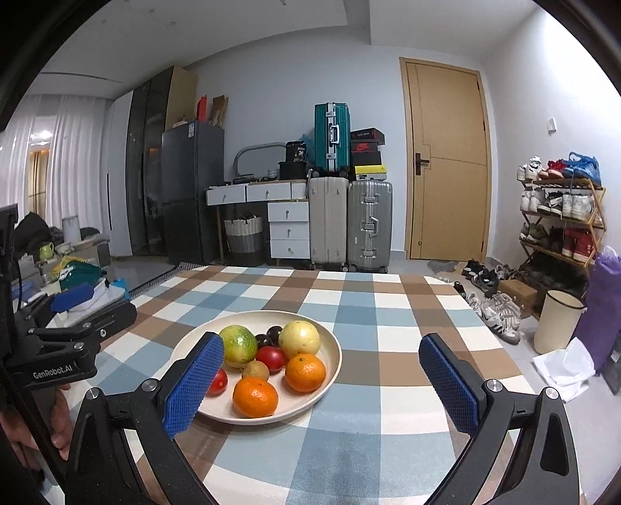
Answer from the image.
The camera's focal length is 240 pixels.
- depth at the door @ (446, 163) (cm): 255.9
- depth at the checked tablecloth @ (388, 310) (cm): 46.5
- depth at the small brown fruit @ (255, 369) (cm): 25.3
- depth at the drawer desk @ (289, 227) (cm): 243.1
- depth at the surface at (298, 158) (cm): 222.9
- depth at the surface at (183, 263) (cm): 276.9
